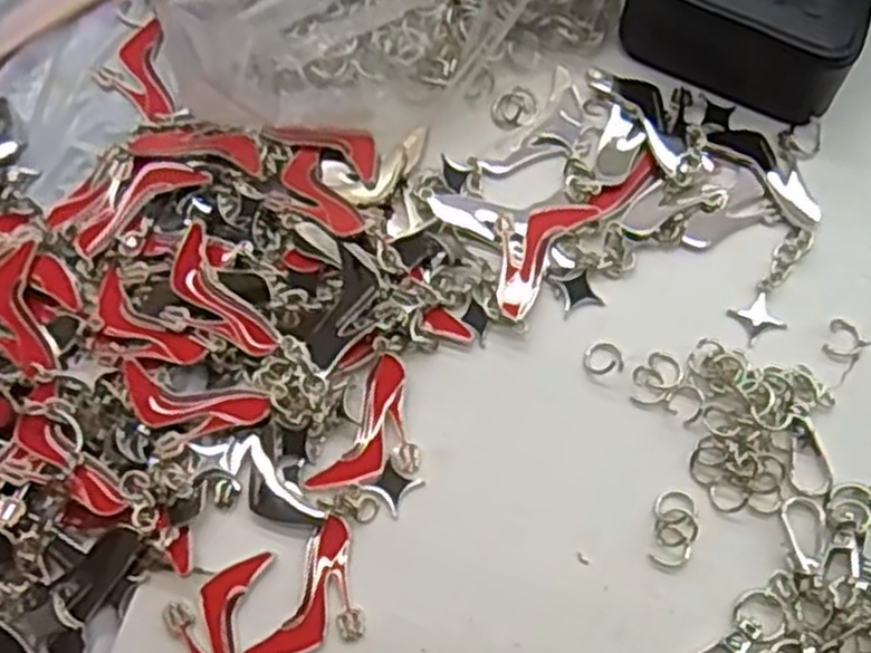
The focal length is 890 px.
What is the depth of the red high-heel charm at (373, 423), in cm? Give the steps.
Edges: (394, 356), (314, 490)
True span ≈ 4.7 cm
Apparent span = √((394 − 314)² + (490 − 356)²) = 156 px
Distance = focal length × true span / apparent span = 890 × 4.7 / 156 = 26.8 cm
